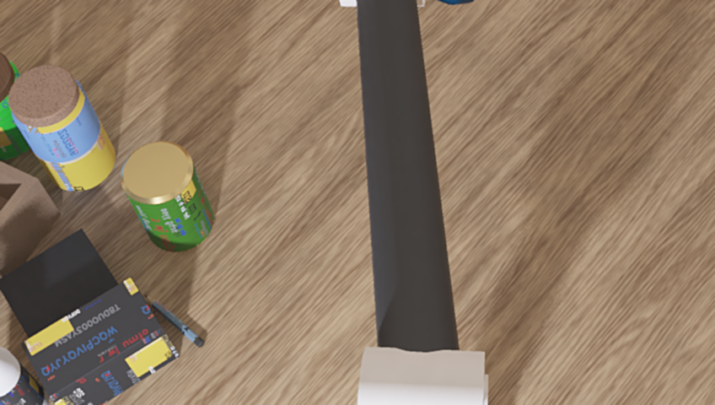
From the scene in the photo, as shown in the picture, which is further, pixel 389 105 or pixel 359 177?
pixel 359 177

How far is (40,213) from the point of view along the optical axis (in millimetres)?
1197

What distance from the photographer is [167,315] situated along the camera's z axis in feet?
3.769

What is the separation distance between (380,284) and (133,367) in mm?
491

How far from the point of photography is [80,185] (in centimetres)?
123.1

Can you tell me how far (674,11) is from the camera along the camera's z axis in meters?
1.294

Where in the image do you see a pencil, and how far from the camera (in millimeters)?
(176, 322), 1143 millimeters

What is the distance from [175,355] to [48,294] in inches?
5.75

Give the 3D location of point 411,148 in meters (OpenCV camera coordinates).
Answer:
(0.036, -0.036, 0.742)

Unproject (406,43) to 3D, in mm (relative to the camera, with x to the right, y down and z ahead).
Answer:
(36, -116, 819)

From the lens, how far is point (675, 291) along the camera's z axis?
43.93 inches

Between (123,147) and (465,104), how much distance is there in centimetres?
39.0

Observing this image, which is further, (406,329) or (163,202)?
(163,202)

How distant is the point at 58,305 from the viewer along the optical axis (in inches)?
44.65

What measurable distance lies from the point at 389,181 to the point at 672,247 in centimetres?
51.8

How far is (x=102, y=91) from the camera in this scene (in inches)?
51.81

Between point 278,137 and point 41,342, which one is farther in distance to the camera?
point 278,137

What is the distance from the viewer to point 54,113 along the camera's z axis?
1.130 m
